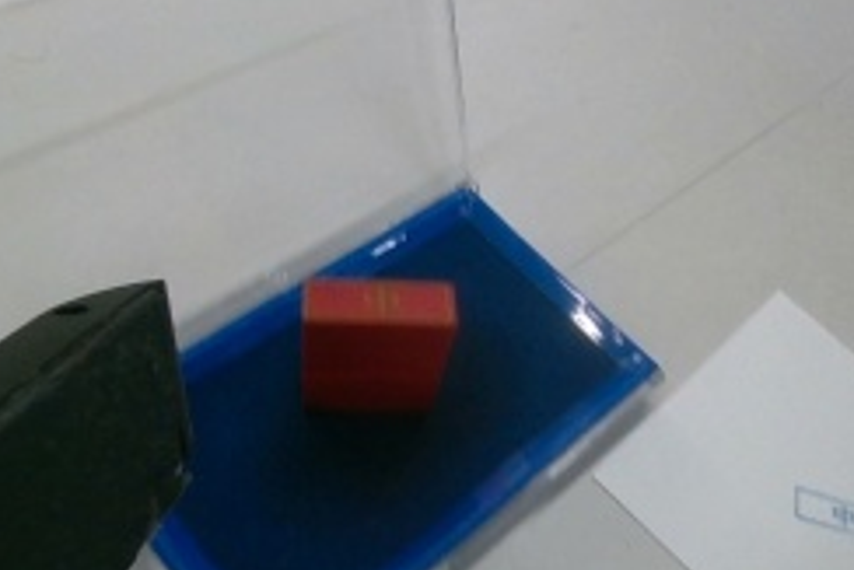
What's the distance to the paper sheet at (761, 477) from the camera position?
About 8.8 inches
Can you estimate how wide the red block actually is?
About 1.3 inches
